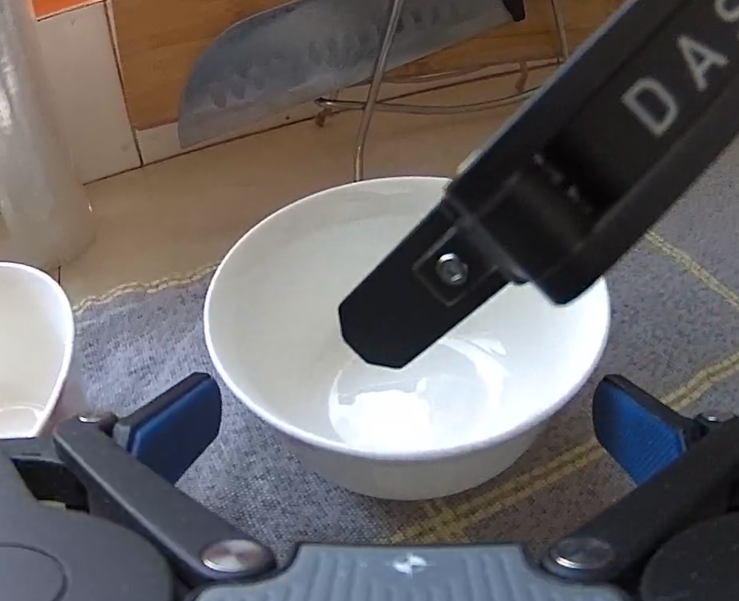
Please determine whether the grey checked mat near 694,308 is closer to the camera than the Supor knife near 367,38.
yes

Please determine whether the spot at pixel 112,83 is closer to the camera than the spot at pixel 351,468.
no

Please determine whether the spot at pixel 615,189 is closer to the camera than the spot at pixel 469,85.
yes

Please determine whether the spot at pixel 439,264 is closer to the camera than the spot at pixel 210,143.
yes

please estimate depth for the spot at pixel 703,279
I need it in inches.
about 9.0 inches

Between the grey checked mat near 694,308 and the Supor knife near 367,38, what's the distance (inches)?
about 7.6 inches

